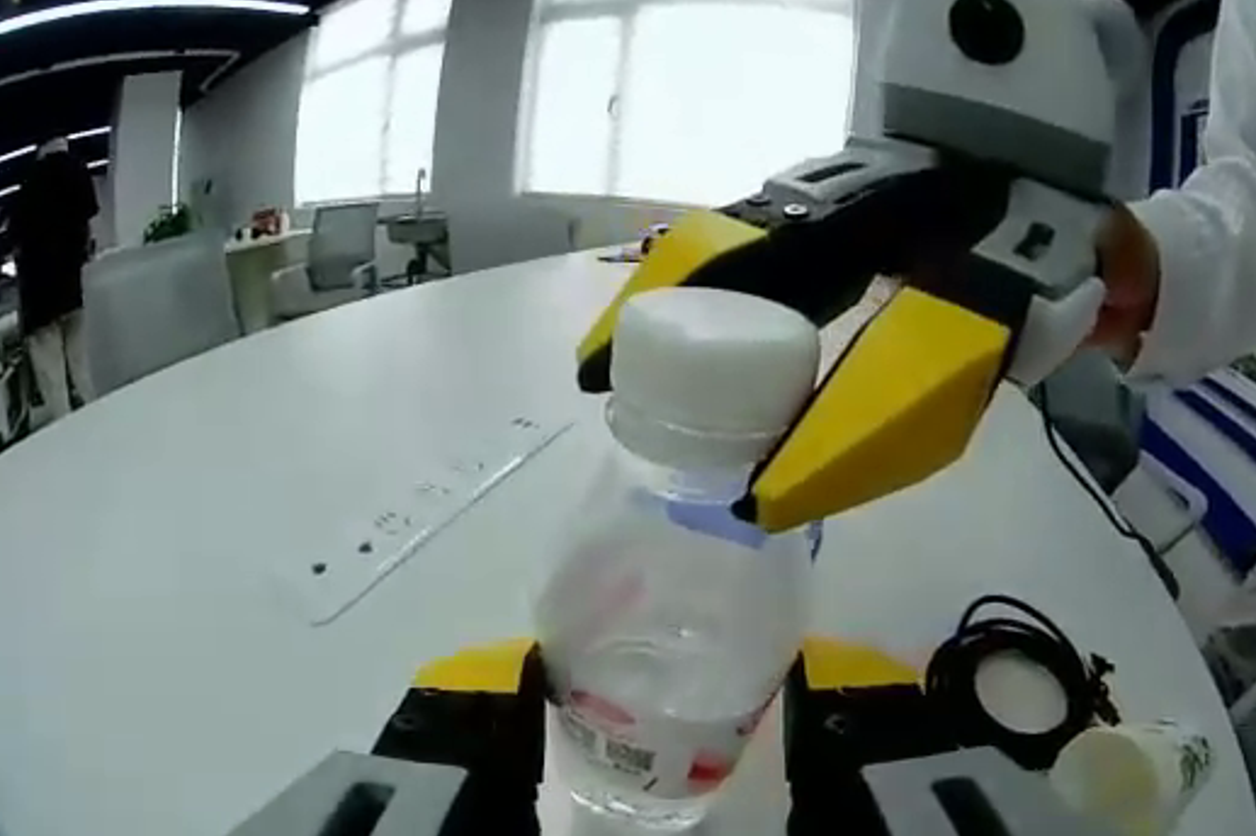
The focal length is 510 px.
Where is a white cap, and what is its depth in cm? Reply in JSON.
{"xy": [710, 363], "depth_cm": 6.9}
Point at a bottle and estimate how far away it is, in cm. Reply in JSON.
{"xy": [674, 606], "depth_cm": 8.0}
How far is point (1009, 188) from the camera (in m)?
0.11
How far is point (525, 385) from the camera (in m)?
0.52
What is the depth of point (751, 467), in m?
0.08
